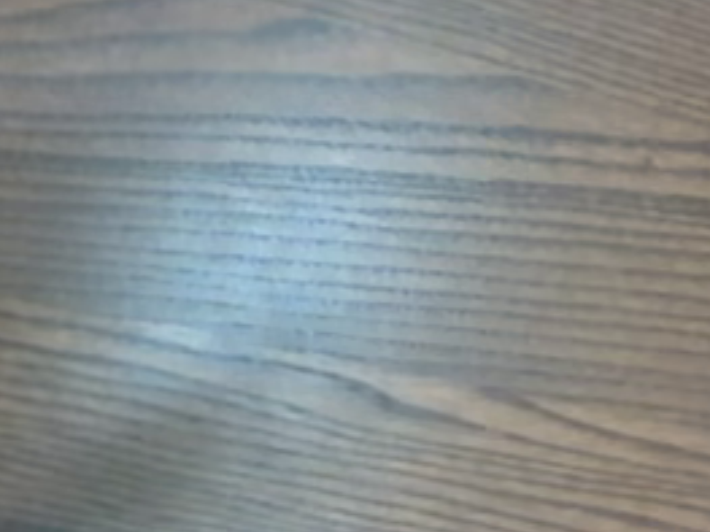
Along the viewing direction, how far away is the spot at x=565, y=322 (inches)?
About 13.6 inches
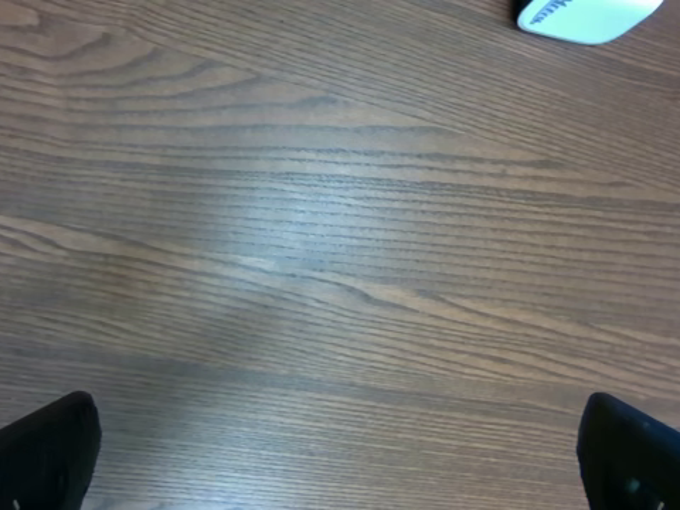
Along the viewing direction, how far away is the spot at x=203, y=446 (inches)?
About 11.6 inches
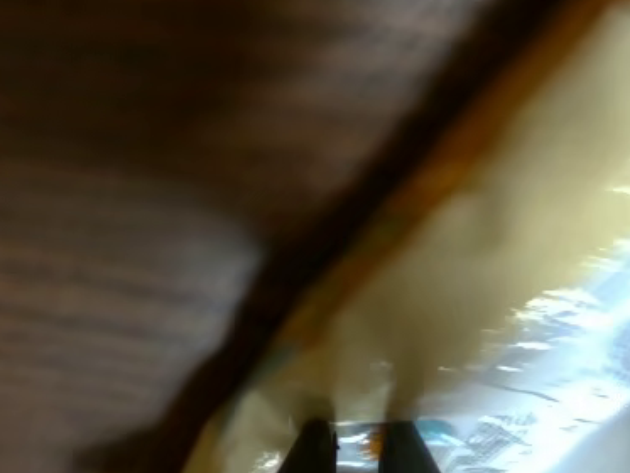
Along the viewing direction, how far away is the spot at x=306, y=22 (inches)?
About 3.2 inches
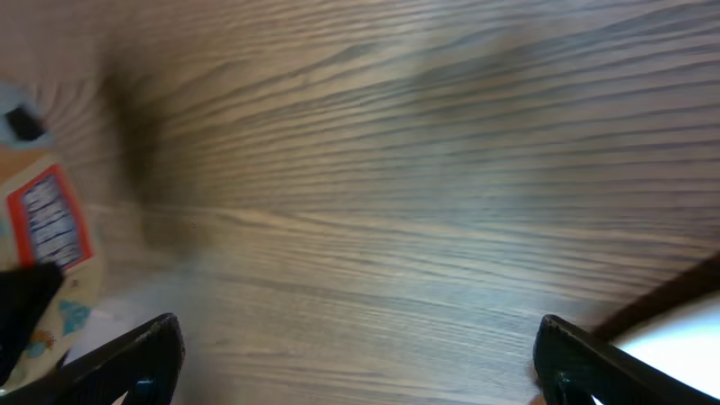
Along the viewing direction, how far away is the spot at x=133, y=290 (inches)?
About 17.1 inches
